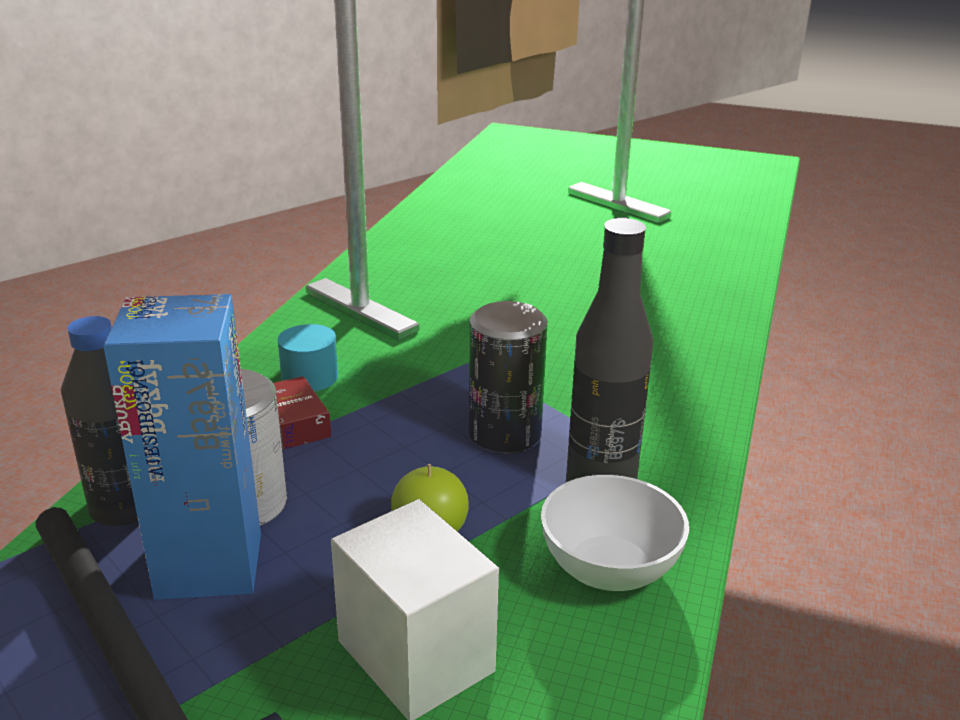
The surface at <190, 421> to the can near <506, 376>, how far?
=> ~283 millimeters.
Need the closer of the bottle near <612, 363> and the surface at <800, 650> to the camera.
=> The bottle near <612, 363>.
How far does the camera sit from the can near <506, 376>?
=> ~825 millimeters.
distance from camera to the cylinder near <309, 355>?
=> ~937 millimeters.
